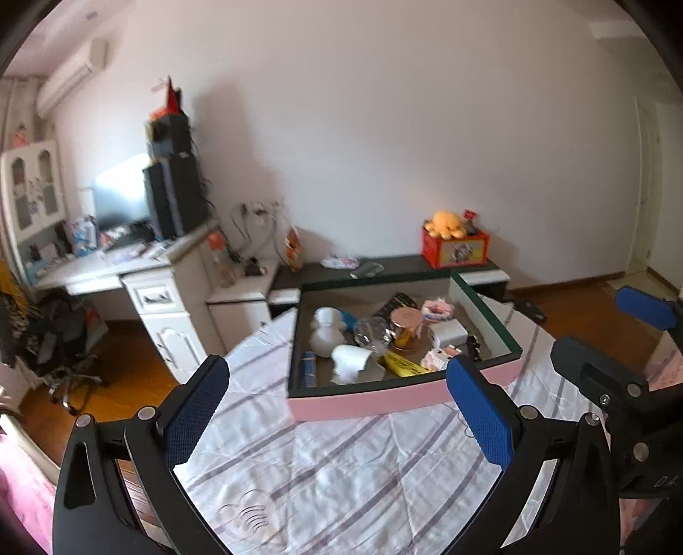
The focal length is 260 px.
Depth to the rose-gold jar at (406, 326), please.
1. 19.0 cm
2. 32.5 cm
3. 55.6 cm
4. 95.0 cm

2

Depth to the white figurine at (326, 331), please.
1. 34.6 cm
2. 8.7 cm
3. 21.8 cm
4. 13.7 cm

1

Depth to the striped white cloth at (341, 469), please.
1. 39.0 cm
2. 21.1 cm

2

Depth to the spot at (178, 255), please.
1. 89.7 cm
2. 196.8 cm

1

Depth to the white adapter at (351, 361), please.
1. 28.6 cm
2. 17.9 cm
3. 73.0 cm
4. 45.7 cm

1

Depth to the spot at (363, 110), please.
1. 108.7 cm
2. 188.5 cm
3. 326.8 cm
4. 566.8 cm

1

